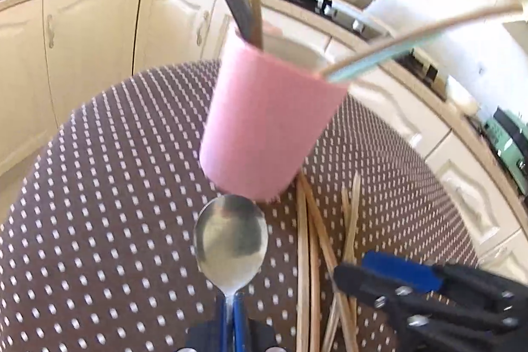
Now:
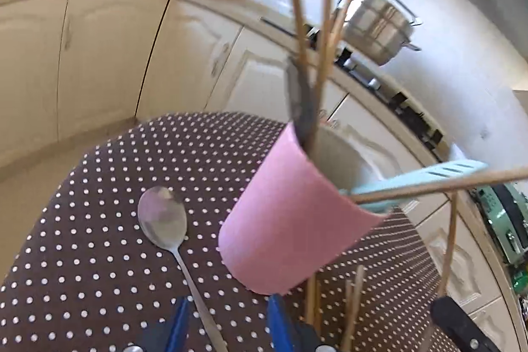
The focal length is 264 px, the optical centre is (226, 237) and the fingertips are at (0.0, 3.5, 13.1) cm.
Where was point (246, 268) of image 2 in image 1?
[227, 172]
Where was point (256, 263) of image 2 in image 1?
[235, 161]
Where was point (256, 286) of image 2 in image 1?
[243, 189]
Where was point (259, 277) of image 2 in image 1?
[243, 178]
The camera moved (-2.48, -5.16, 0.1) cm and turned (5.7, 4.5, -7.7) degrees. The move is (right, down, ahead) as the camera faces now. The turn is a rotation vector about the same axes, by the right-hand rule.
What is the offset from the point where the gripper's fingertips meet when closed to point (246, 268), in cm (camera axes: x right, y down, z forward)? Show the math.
Match in image 1: (227, 172)
Lens distortion: small
Corrected for the turn = (227, 172) rotated by (-5.7, -4.5, 7.7) degrees = (213, 198)
Shift in y = 198 − 268 = -70 px
Pixels from centre = 198 − 237 = -39 px
Depth = (focal length × move down − pixels from centre × move ahead) / shift = (264 × (-5.16) − (-39) × 0.1) / (-70) = (-1362.24 − (-3.9)) / (-70) = -1358.34 / (-70) = 19.4 cm
Right of the camera = (x − centre x) × depth / focal length = (246 − 226) × 19.4 / 264 = 1.5 cm
Down from the camera = (y − centre y) × depth / focal length = (268 − 237) × 19.4 / 264 = 2.3 cm
From the fingertips = (right, down, depth) − fingertips = (1.5, 2.3, 19.4) − (0.0, 3.5, 13.1) = (1.5, -1.2, 6.3) cm
Is that point where the fingertips would close? no
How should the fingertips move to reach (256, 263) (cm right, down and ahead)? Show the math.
Match in image 1: (235, 161)
Lens distortion: small
Corrected for the turn = (235, 161) rotated by (-5.7, -4.5, 7.7) degrees = (222, 189)
Shift in y = 189 − 263 = -74 px
Pixels from centre = 189 − 237 = -48 px
Depth = (focal length × move down − pixels from centre × move ahead) / shift = (264 × (-5.16) − (-48) × 0.1) / (-74) = (-1362.24 − (-4.8)) / (-74) = -1357.44 / (-74) = 18.3 cm
Right of the camera = (x − centre x) × depth / focal length = (256 − 226) × 18.3 / 264 = 2.1 cm
Down from the camera = (y − centre y) × depth / focal length = (263 − 237) × 18.3 / 264 = 1.8 cm
From the fingertips = (right, down, depth) − fingertips = (2.1, 1.8, 18.3) − (0.0, 3.5, 13.1) = (2.1, -1.7, 5.2) cm
Is that point where the fingertips would close? no
